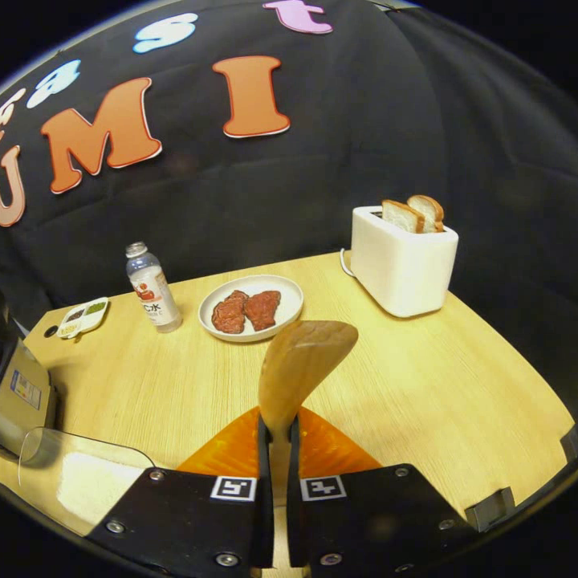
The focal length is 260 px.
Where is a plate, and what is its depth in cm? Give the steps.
Location: (254, 283)
Opposite edges: (199, 308), (300, 308)
Apparent span = 300 - 199 = 101 px
True span ≈ 19.3 cm
Distance from the camera = focal length × true span / apparent span = 260 × 19.3 / 101 = 49.7 cm
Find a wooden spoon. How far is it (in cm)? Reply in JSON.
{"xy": [311, 346], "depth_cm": 9.2}
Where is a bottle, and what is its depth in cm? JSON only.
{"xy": [147, 278], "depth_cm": 40.0}
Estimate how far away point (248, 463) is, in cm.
8.1
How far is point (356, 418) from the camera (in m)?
0.254
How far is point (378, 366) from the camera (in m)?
0.318
